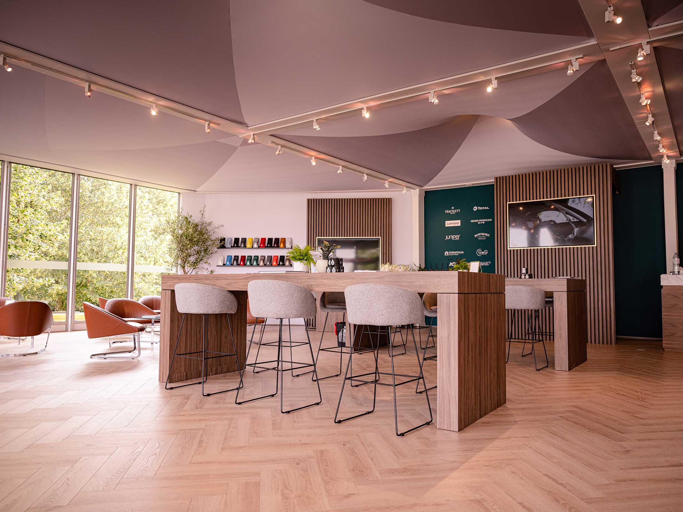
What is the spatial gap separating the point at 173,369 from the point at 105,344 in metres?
3.64

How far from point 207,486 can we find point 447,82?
4.25 meters

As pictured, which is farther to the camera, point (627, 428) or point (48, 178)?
point (48, 178)

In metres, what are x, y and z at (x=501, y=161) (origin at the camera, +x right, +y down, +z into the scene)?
(2.80, -1.65, 7.74)

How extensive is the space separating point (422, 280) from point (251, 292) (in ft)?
4.59

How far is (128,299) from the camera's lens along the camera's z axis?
26.6 feet

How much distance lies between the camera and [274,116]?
5.91 meters

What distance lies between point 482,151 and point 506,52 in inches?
134

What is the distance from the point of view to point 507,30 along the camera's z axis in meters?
3.74

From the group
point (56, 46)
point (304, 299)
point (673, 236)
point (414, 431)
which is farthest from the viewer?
point (673, 236)

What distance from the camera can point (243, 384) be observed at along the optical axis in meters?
4.23

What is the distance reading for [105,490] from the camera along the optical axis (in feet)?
6.80

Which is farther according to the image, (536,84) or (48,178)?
(48,178)

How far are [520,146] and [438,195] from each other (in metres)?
3.04

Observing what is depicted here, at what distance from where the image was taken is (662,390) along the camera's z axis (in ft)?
12.9

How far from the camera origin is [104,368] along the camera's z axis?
5.12 meters

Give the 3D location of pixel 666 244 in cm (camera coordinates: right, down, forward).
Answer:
(544, -20, 732)

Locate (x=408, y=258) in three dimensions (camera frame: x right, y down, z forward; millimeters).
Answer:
(1488, 60, 9904)

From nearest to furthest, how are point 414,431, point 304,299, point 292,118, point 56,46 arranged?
point 414,431 < point 304,299 < point 56,46 < point 292,118

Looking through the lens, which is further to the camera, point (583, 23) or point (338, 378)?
point (338, 378)

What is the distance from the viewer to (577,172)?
7.66 m

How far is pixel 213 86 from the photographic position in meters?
5.00

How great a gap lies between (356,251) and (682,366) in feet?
20.3
